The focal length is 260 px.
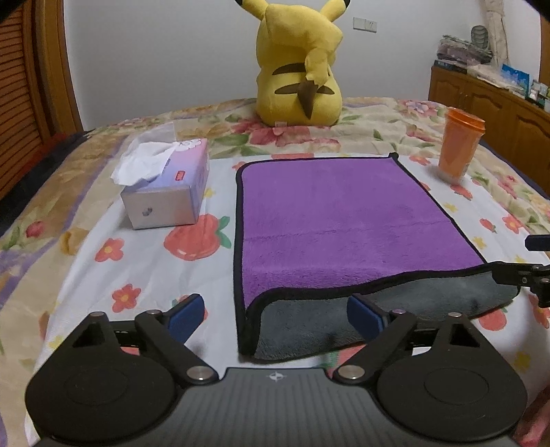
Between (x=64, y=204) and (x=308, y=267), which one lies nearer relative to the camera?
(x=308, y=267)

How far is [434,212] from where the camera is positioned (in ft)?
1.037

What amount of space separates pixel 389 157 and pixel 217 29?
1.383 meters

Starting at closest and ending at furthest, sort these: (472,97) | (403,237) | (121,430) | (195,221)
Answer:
(121,430)
(403,237)
(195,221)
(472,97)

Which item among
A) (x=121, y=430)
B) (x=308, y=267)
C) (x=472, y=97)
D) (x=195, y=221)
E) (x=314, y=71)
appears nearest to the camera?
(x=121, y=430)

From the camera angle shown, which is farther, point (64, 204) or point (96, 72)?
point (96, 72)

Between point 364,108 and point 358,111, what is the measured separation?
1.79 inches

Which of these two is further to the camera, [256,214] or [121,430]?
[256,214]

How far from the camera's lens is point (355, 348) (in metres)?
0.183

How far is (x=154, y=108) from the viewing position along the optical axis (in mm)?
1373

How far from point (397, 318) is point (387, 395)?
0.049m

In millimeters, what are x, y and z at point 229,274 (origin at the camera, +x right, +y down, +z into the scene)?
(-47, 35, 241)

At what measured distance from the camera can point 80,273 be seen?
229mm

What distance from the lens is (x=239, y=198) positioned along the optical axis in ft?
1.098

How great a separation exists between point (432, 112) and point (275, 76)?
69.1 centimetres

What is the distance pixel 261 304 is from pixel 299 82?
559 mm

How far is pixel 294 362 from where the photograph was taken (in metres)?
0.176

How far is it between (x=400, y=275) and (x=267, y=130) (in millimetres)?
481

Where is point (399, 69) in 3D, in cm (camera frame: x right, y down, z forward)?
(86.5, -119.4, 137.9)

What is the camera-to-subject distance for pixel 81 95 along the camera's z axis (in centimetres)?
115.0

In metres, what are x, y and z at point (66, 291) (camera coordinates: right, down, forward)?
(-0.237, 0.060, 0.208)

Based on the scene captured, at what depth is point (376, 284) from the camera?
208mm

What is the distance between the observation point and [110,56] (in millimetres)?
1042
